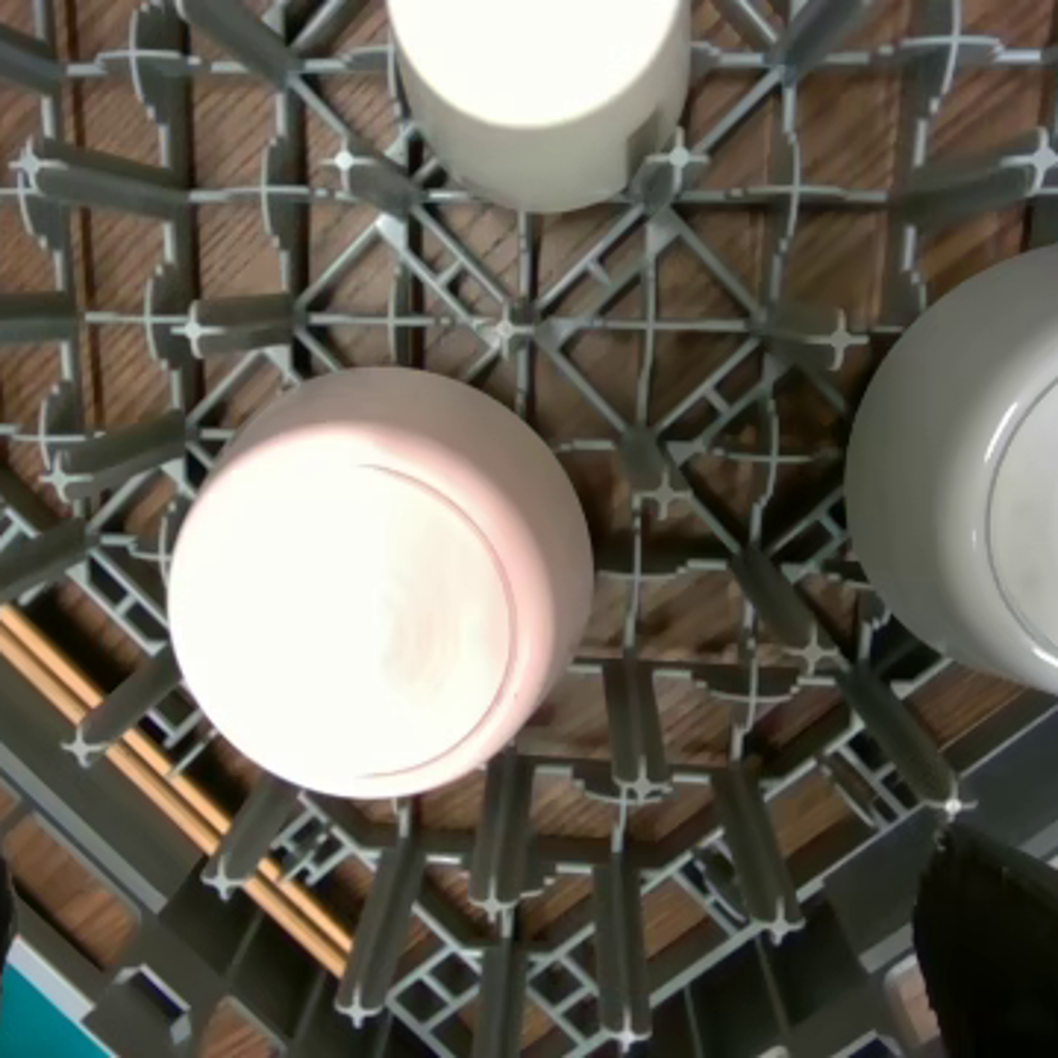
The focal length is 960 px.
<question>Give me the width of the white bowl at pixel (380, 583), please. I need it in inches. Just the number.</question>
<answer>3.8</answer>
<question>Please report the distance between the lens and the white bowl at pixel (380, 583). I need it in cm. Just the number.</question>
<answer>23.0</answer>
